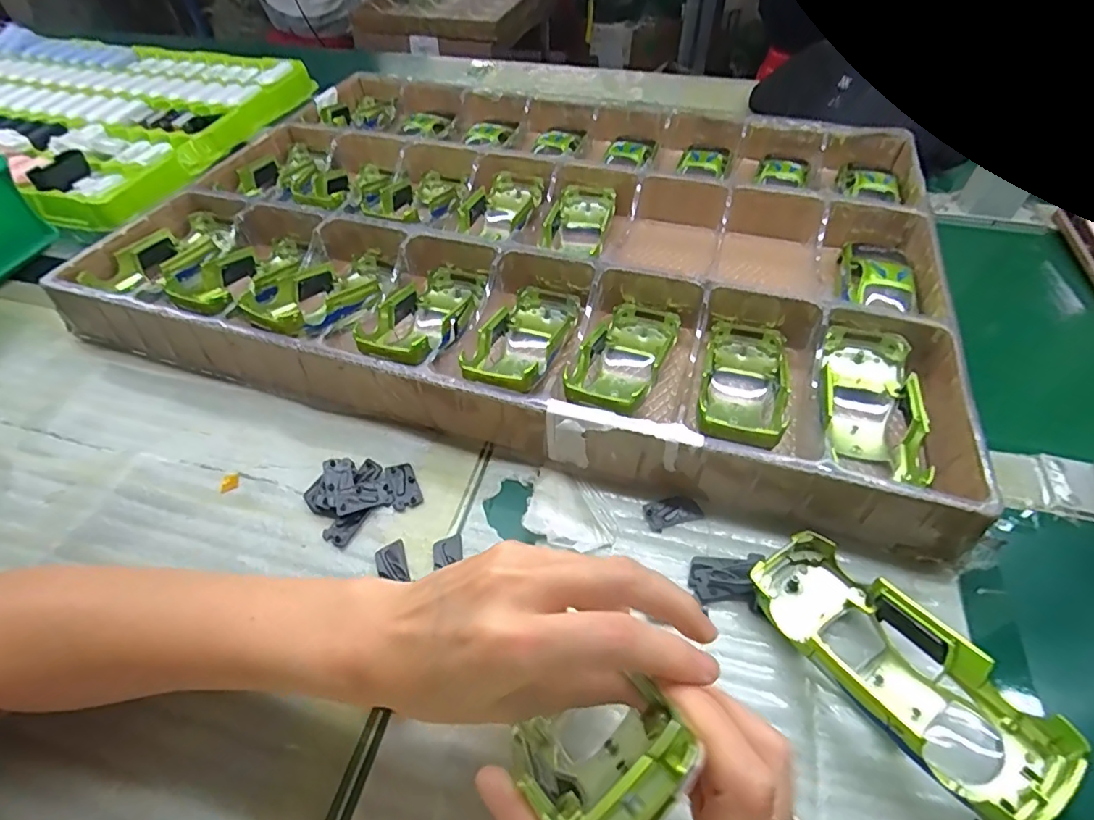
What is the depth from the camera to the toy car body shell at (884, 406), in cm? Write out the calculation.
Edge pixels: (880, 332), (897, 482)
Physical size parallel to the image plane ≈ 9.8 cm
Size in pixels = √((897 - 880)² + (482 - 332)²) = 151 px
Focal length ≈ 530 px
Depth = focal length × physical size / size in pixels = 530 × 9.8 / 151 = 34.4 cm
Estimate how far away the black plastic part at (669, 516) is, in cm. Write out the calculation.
Edge pixels: (646, 521), (697, 503)
Physical size parallel to the image plane ≈ 3.3 cm
Size in pixels = √((697 - 646)² + (521 - 503)²) = 54 px
Depth = focal length × physical size / size in pixels = 530 × 3.3 / 54 = 32.4 cm
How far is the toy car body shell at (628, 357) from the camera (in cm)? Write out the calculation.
Edge pixels: (645, 306), (594, 407)
Physical size parallel to the image plane ≈ 7.9 cm
Size in pixels = √((645 - 594)² + (407 - 306)²) = 113 px
Depth = focal length × physical size / size in pixels = 530 × 7.9 / 113 = 37.1 cm
